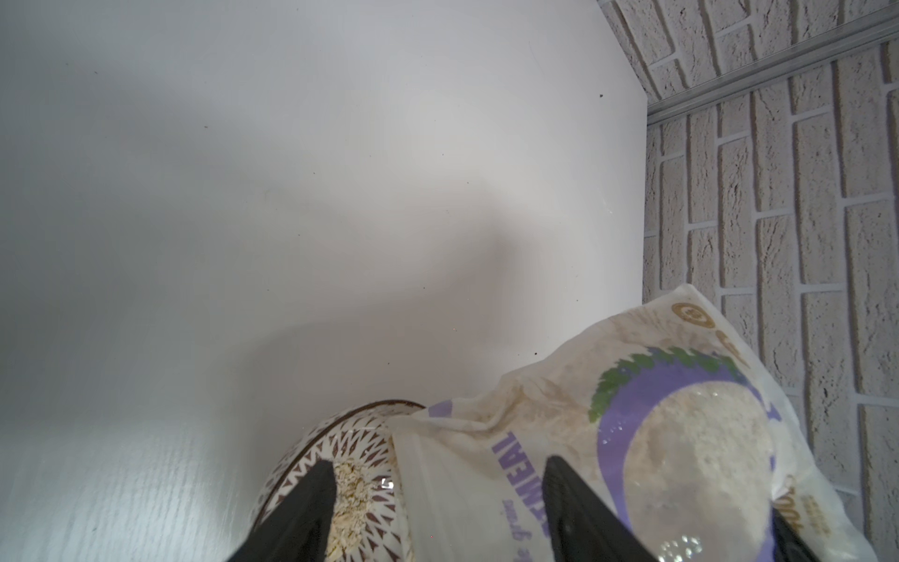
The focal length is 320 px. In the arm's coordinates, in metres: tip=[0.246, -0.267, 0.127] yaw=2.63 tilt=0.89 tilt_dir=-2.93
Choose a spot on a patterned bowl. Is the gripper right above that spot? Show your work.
Patterned bowl: pixel (341, 433)
Where the gripper would land: (342, 412)
Offset right in the picture ≈ -0.001 m
Offset up in the picture ≈ -0.008 m
Picture right, in the arm's axes = (cos(yaw), sin(yaw)) = (cos(2.63), sin(2.63)) = (-0.872, 0.490)
Picture up, in the arm's axes = (-sin(yaw), cos(yaw)) = (-0.490, -0.872)
Move = offset right × picture right + offset up × picture up = -0.001 × (-0.872, 0.490) + (-0.008) × (-0.490, -0.872) = (0.005, 0.006) m
Target = tip + move = (0.246, -0.267) + (0.005, 0.006) = (0.251, -0.261) m
Length of the move = √(0.005² + 0.006²) = 0.008 m
Lined up (within 0.02 m)? 0.008 < 0.02, so yes
